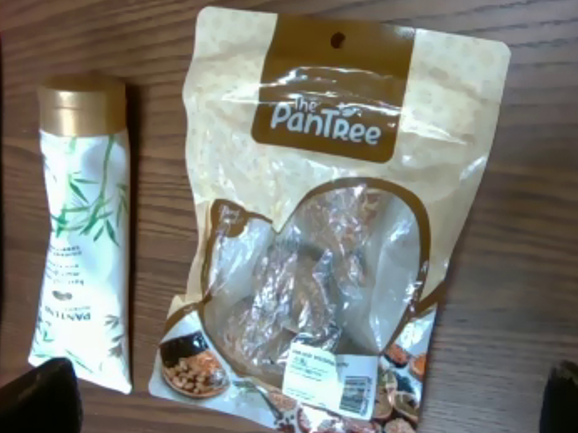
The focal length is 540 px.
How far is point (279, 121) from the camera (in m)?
0.266
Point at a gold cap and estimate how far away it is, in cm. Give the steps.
Location: (81, 99)
Endpoints: (41, 106), (124, 103)
Apparent size = sqrt((124 - 41)^2 + (106 - 103)^2) = 83 px
True size ≈ 4.4 cm
Distance = focal length * true size / apparent size = 540 * 4.4 / 83 = 28.6 cm
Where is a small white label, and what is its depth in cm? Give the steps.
Location: (329, 380)
Endpoints: (284, 373), (375, 389)
Apparent size = sqrt((375 - 284)^2 + (389 - 373)^2) = 92 px
True size ≈ 4.9 cm
Distance = focal length * true size / apparent size = 540 * 4.9 / 92 = 28.8 cm
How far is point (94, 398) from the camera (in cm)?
39.5
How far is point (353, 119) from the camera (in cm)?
25.9
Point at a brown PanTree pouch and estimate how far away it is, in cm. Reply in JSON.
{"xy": [343, 107], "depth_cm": 26.0}
